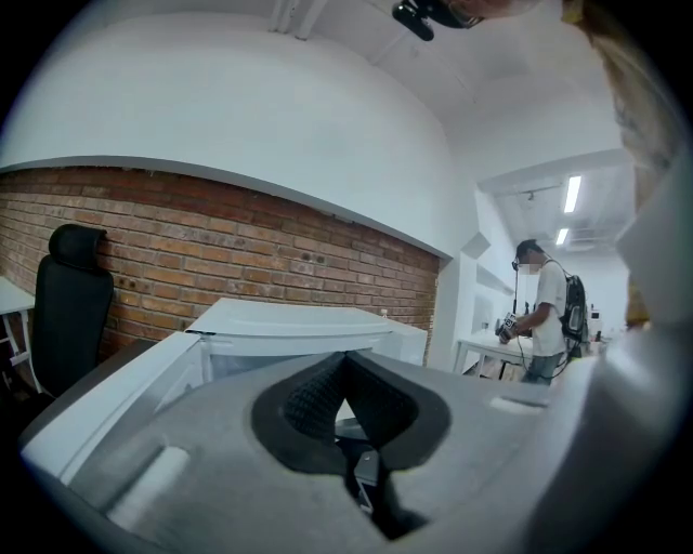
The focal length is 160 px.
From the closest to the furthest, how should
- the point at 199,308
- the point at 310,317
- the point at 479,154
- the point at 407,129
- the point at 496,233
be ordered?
the point at 310,317 → the point at 199,308 → the point at 407,129 → the point at 479,154 → the point at 496,233

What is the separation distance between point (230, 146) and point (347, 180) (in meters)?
0.516

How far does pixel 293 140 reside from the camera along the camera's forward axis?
22.58 inches

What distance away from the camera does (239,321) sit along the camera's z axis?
23.3 centimetres

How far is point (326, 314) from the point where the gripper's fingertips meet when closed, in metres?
0.308

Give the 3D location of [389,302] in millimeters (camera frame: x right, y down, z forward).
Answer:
(275, 177, 1019)

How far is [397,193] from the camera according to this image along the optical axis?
0.876 m

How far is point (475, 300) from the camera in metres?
1.882

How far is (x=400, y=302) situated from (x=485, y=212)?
1.206 meters

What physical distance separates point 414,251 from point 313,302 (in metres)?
0.826

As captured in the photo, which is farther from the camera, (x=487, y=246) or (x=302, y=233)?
(x=487, y=246)

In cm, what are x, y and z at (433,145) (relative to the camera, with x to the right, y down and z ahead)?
(80.8, -120.1, 117.4)

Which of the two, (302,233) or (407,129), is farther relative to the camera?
(407,129)

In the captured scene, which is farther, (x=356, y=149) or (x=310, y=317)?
(x=356, y=149)

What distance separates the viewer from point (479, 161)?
3.613ft

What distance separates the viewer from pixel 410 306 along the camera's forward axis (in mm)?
1133

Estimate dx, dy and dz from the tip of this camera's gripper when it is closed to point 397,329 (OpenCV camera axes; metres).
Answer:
(0.109, 0.071, 0.242)

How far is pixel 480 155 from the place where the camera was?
108.5cm

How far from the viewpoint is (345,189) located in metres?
0.702

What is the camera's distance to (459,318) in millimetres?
1168

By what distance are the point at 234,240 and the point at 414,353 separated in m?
0.736

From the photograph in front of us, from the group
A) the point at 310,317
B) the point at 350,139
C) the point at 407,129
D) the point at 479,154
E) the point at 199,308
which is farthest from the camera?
the point at 479,154

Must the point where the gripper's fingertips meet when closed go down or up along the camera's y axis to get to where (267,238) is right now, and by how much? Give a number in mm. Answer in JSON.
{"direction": "up", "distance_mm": 211}

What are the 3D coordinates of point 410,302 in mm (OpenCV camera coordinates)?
(469, 201, 1134)

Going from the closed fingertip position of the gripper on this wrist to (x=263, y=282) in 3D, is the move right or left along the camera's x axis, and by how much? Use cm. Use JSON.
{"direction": "left", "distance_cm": 36.0}

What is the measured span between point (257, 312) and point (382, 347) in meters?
0.278

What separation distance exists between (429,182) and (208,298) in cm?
151.8
